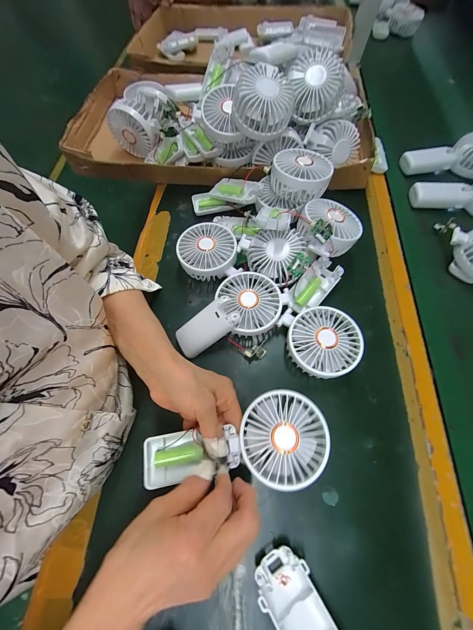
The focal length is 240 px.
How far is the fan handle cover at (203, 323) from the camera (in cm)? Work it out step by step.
Edges: (182, 353), (237, 313)
True span ≈ 8.7 cm
Span in the image = sqrt((237 - 182)^2 + (353 - 313)^2) = 68 px
Distance = focal length * true span / span in the image = 240 * 8.7 / 68 = 30.7 cm
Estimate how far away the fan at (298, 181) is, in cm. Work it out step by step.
Edges: (269, 174), (333, 174)
True span ≈ 9.3 cm
Span in the image = 333 - 269 = 64 px
Distance = focal length * true span / span in the image = 240 * 9.3 / 64 = 34.9 cm
